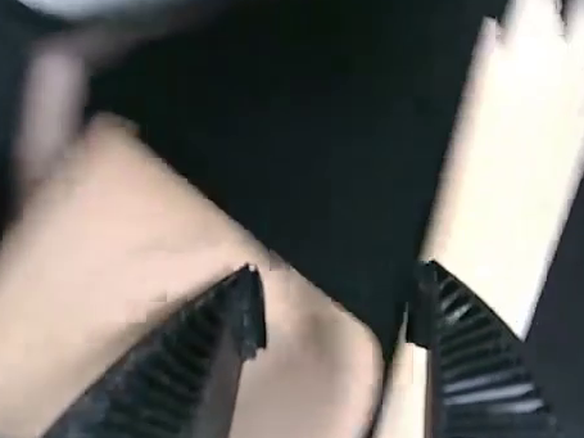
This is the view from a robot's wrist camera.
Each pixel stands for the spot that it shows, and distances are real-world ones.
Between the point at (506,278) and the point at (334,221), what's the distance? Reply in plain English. The distance is about 58 mm.
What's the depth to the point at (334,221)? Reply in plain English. About 170 mm from the camera.
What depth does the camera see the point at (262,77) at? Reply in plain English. Estimated at 158 mm.
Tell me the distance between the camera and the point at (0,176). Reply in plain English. Roughly 156 mm from the viewpoint.
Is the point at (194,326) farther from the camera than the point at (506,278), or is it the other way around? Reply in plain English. It's the point at (506,278).
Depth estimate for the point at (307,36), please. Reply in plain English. About 157 mm.
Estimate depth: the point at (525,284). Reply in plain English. It's roughly 182 mm from the lens.
